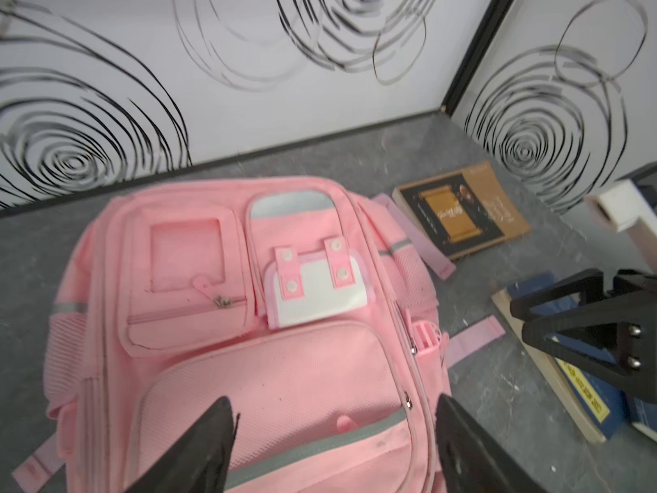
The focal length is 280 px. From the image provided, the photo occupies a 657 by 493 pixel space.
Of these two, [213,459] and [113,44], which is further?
[113,44]

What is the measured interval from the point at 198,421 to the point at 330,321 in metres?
0.20

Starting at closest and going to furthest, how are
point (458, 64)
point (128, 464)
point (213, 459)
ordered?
point (213, 459), point (128, 464), point (458, 64)

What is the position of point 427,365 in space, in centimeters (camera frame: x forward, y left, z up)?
(28.6, -10.5, -11.8)

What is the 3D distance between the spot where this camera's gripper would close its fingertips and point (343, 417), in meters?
0.16

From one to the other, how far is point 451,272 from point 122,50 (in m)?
0.50

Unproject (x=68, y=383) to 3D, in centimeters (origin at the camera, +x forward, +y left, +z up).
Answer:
(22.2, 20.6, -10.2)

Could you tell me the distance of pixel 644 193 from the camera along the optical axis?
182mm

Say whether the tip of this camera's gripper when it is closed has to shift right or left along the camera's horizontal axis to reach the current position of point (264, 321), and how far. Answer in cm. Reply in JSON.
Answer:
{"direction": "left", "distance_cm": 6.6}

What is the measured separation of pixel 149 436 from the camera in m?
0.21

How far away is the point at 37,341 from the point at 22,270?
0.296 ft

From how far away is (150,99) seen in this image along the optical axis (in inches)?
15.24

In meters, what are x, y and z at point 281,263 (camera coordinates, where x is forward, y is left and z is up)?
(0.295, 0.050, -0.018)

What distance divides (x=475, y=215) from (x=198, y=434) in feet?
1.66

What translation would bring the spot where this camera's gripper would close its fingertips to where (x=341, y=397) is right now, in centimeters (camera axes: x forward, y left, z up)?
(14.2, -0.9, -7.0)

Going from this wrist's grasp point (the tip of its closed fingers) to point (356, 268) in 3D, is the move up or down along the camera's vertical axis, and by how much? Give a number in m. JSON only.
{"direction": "up", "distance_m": 0.029}

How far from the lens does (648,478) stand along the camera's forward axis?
300mm

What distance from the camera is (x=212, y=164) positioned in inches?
18.36

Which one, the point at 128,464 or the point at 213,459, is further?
the point at 128,464

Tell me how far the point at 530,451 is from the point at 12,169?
70.4 centimetres

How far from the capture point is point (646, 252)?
7.59 inches

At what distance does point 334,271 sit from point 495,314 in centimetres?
25.4

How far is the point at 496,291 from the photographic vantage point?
1.344 feet

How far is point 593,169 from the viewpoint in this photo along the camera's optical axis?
1.669ft

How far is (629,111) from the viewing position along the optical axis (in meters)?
0.45

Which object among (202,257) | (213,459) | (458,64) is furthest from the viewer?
(458,64)

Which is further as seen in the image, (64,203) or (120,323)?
(64,203)
